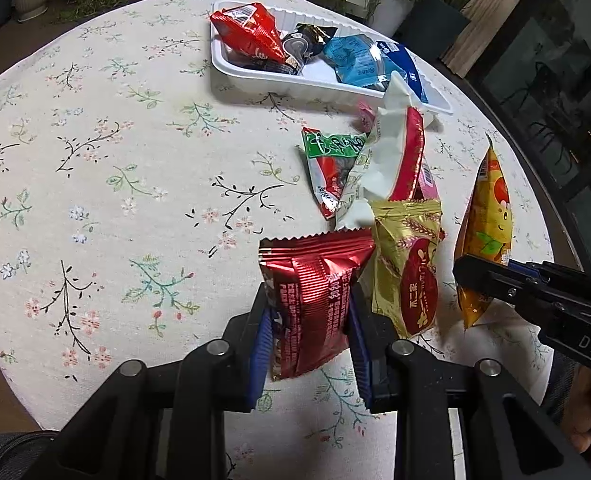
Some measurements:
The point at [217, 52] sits twenty-two centimetres from the camera.
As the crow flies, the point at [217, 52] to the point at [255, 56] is five centimetres.
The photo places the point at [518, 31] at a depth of one hundred sixty-six centimetres.
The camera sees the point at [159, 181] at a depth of eighteen centimetres.
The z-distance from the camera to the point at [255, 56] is twenty-five centimetres.
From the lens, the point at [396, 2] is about one hundred fifty-five centimetres away.
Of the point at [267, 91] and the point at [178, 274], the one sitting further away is the point at [267, 91].
